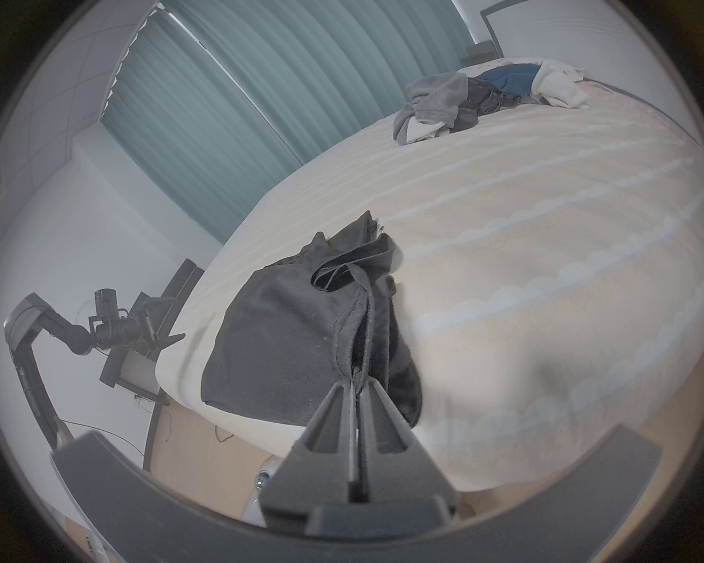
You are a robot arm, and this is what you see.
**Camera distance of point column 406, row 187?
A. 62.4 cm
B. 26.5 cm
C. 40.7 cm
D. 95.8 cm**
B

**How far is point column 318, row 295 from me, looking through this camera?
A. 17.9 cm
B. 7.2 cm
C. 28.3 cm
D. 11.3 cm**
A

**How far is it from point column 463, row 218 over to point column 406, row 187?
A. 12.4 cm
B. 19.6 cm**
A

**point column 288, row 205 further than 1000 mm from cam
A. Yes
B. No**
B

